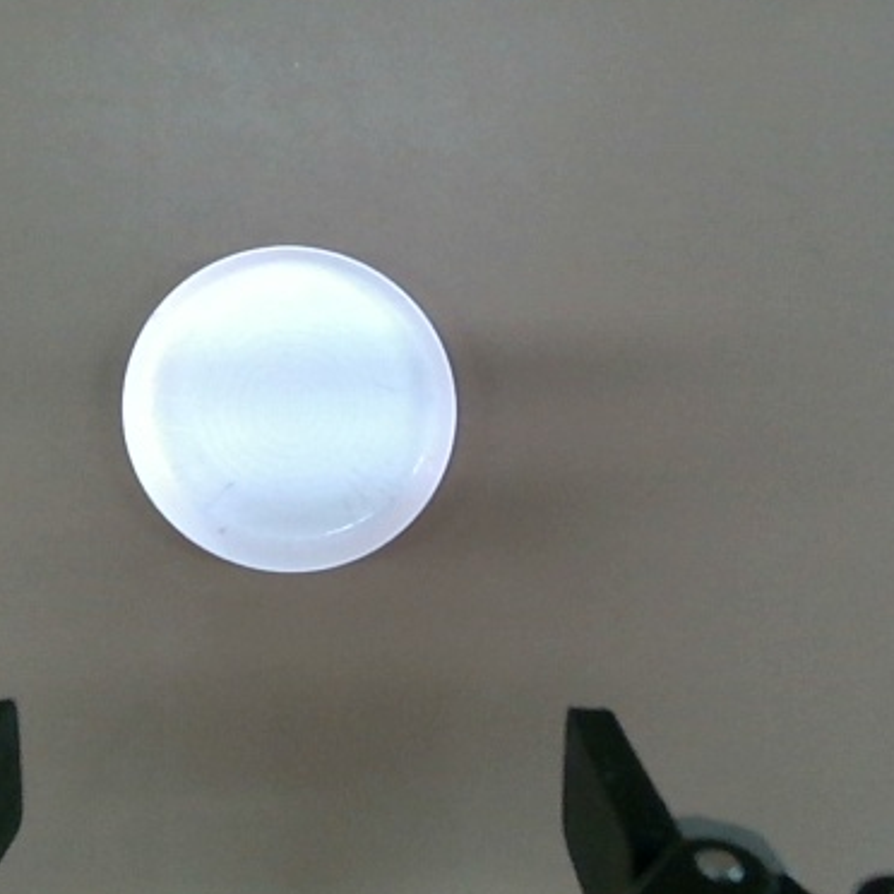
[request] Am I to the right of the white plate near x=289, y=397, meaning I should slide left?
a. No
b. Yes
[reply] b
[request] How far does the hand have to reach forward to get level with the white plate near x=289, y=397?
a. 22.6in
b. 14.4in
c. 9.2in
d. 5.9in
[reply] b
